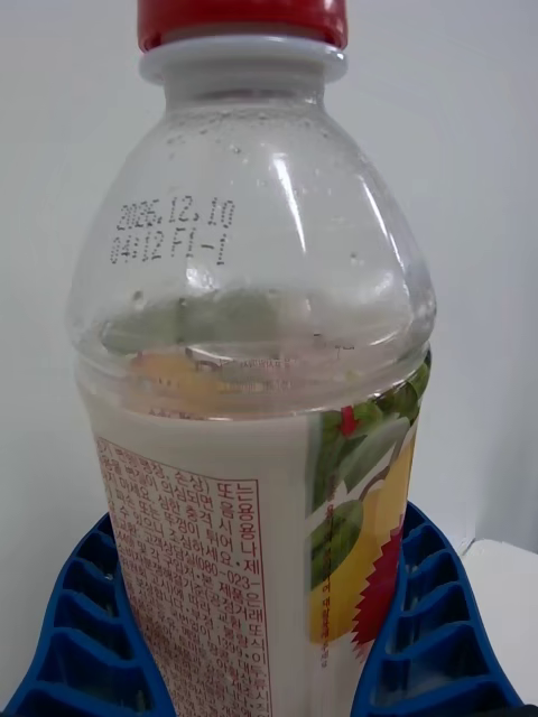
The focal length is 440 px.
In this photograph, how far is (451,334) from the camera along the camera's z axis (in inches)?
19.48

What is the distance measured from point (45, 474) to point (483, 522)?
72.3 cm

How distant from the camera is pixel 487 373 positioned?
22.98 inches

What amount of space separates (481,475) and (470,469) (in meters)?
0.054

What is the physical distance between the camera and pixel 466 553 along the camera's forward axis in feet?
2.324

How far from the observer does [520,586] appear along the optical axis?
63.6 cm

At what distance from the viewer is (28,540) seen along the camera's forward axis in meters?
0.197

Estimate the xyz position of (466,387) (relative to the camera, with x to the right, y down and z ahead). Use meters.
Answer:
(0.251, 0.033, 0.553)

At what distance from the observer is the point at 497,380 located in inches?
24.01

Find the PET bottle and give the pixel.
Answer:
[258, 448]

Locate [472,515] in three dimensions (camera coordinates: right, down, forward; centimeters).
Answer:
(31.5, 23.8, 67.2)

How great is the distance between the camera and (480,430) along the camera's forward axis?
0.614 m

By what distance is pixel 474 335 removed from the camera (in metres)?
0.535

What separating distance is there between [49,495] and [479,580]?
26.21 inches
